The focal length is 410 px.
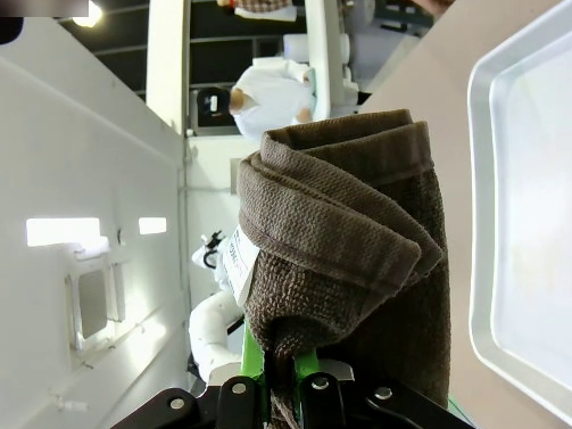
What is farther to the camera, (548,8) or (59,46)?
(59,46)

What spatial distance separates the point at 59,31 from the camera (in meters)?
2.54

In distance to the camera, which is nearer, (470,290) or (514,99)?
(514,99)

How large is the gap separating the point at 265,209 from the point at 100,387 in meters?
3.45

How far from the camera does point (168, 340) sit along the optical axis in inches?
182.25

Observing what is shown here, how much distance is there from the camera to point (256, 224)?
0.382 ft

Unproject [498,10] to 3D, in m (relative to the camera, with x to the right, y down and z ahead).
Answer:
(0.258, -0.242, 0.411)

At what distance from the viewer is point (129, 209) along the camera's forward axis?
12.748 feet

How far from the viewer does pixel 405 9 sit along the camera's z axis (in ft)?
8.20

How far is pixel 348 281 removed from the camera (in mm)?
109

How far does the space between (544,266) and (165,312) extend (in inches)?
186.38

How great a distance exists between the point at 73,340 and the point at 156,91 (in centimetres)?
385.3

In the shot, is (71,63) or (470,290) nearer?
(470,290)

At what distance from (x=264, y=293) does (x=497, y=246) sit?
0.44m

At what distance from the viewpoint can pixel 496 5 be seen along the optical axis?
1.356ft

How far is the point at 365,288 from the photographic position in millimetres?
111

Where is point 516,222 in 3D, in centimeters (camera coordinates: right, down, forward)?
(26.2, 0.9, 42.1)

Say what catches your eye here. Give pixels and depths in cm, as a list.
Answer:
- folded dark brown cloth [342,253]: 10.7 cm
